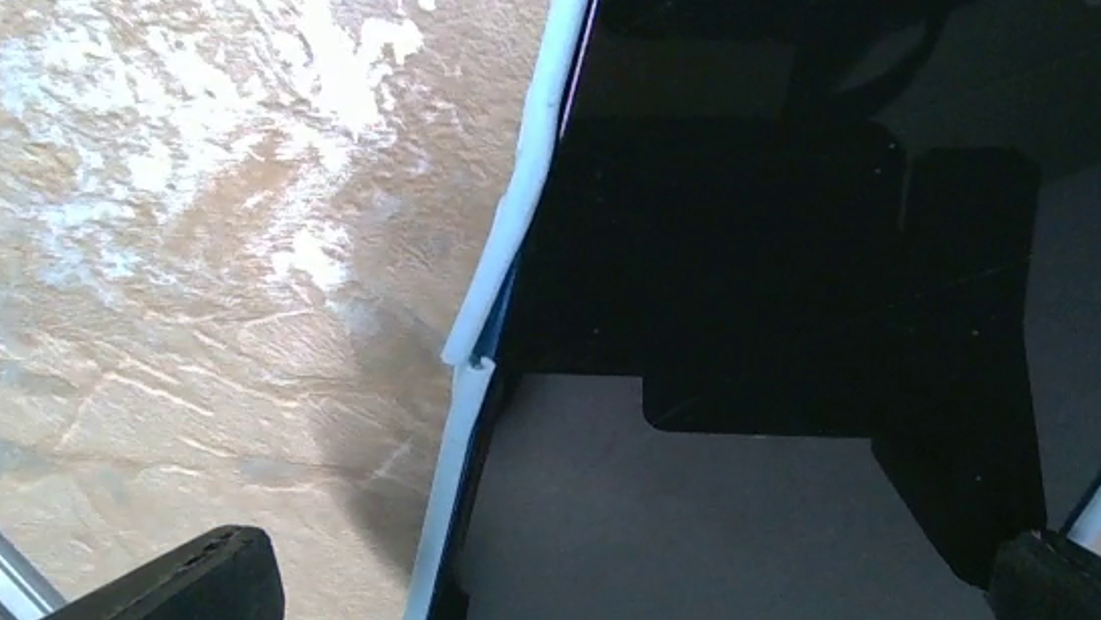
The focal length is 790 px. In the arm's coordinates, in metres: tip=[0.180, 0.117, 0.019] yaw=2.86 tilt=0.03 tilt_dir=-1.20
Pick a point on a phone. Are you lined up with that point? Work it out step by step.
Phone: pixel (877, 251)
Spot straight below the gripper: (635, 526)
Gap right in the image ≈ 0.026 m
Gap up in the image ≈ 0.039 m
Image right, in the arm's axes = (cos(yaw), sin(yaw)) = (cos(2.86), sin(2.86)) = (-0.961, 0.278)
Image up, in the arm's axes = (-sin(yaw), cos(yaw)) = (-0.278, -0.961)
Move = gap right × image right + gap up × image up = 0.026 × (-0.961, 0.278) + 0.039 × (-0.278, -0.961) = (-0.036, -0.030) m
Goal = tip + move = (0.180, 0.117) + (-0.036, -0.030) = (0.144, 0.087) m
Distance to move = √((-0.036)² + (-0.030)²) = 0.047 m
Lined up (within 0.02 m)? 0.047 ≥ 0.02, so no
